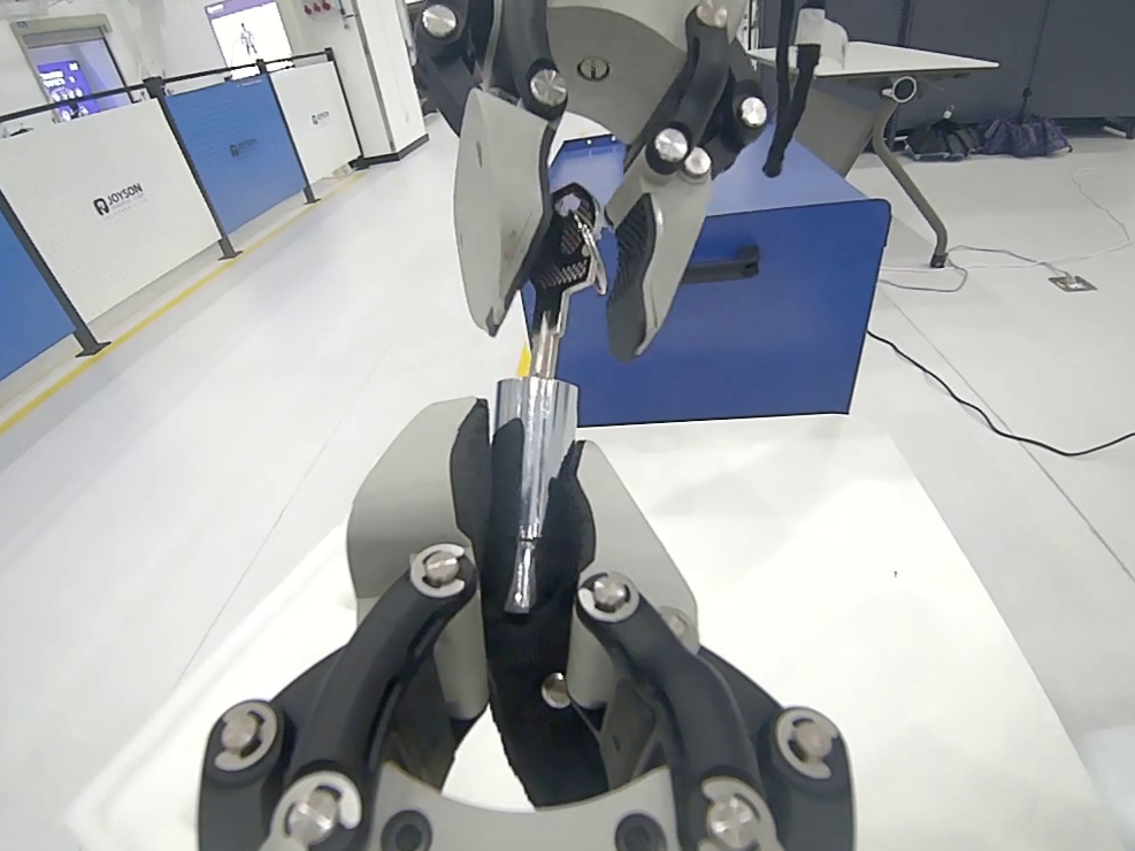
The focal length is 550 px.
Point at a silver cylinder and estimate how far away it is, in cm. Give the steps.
Location: (545, 406)
Edge pixels: (528, 611), (537, 376)
Span in pixels = √((537 - 528)² + (611 - 376)²) = 235 px
Physical span ≈ 4.9 cm
Depth = focal length × physical span / span in pixels = 550 × 4.9 / 235 = 11.5 cm
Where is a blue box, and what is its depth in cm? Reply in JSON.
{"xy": [771, 343], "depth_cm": 66.3}
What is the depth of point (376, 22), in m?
5.132
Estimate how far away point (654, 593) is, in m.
0.088
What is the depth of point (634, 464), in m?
0.619
